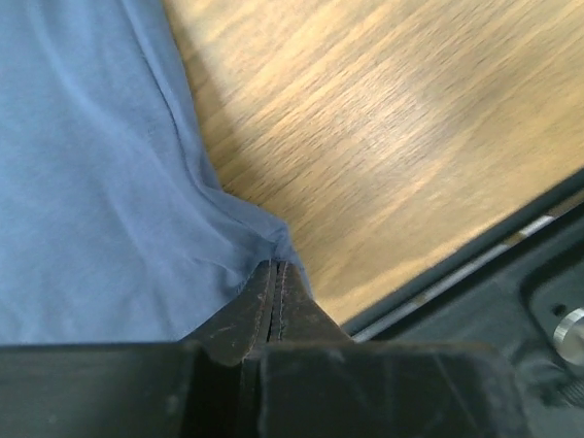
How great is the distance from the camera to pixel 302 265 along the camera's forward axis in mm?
168

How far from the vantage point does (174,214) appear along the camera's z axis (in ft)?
0.51

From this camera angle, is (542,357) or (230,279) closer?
(230,279)

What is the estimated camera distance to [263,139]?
0.15 m

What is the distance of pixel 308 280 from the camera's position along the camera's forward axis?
17.1cm

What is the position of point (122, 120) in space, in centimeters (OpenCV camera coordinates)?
(-5.9, -3.4, 14.0)

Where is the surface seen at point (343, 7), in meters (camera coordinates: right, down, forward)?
(0.018, -0.073, 0.139)

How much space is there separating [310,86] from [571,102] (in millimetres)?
99

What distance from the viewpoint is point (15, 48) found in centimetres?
13.5

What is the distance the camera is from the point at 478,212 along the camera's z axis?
0.16 m

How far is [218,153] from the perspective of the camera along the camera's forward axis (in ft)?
0.50

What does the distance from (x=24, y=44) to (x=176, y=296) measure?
0.10m

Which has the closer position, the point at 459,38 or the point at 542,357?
the point at 459,38

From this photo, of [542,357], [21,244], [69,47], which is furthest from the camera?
[542,357]

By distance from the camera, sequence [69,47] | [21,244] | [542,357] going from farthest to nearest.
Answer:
[542,357], [21,244], [69,47]

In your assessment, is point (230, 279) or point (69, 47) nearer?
point (69, 47)

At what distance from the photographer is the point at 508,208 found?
0.539 ft

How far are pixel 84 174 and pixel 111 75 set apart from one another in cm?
3.7

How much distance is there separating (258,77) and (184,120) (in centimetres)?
3.0

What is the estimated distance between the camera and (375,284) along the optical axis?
173 mm

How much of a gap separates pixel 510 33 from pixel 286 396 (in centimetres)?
15.8

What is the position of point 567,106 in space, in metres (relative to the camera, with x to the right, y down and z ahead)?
(0.105, -0.043, 0.152)

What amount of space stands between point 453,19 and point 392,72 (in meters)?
0.03
